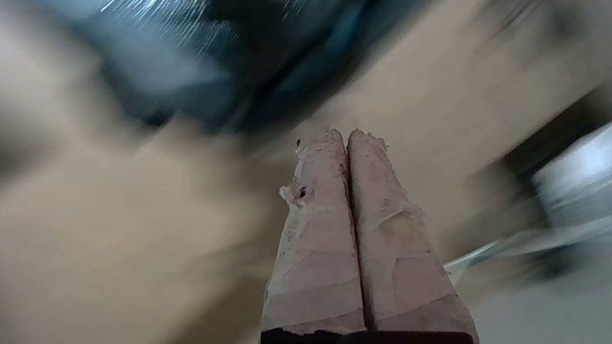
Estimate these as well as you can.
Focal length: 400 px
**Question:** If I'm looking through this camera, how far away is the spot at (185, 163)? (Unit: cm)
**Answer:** Approx. 40.9 cm

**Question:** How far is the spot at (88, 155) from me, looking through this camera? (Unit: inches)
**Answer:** Approx. 14.8 in

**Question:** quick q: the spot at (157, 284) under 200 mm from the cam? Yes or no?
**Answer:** No

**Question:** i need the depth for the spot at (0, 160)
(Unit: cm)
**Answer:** Approx. 35.6 cm

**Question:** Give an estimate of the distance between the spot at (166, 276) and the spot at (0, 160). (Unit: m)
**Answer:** Approx. 0.204 m

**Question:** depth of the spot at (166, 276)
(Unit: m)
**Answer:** Approx. 0.461 m

